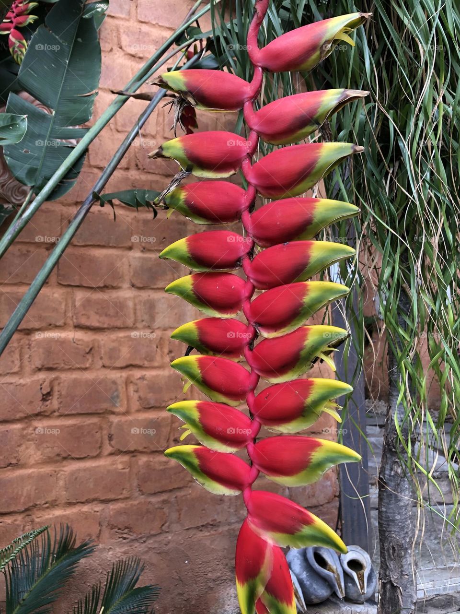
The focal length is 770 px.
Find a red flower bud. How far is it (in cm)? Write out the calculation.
Position in the image: (297, 114)
Edge pixels: (251, 129), (367, 92)
Span in the image = sqrt((367 - 251)^2 + (129 - 92)^2) = 122 px
Actual span ≈ 10.0 cm
Distance = focal length * actual span / span in the image = 770 * 10.0 / 122 = 63.1 cm
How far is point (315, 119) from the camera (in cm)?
62.6
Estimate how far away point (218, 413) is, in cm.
61.3
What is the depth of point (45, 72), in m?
0.929
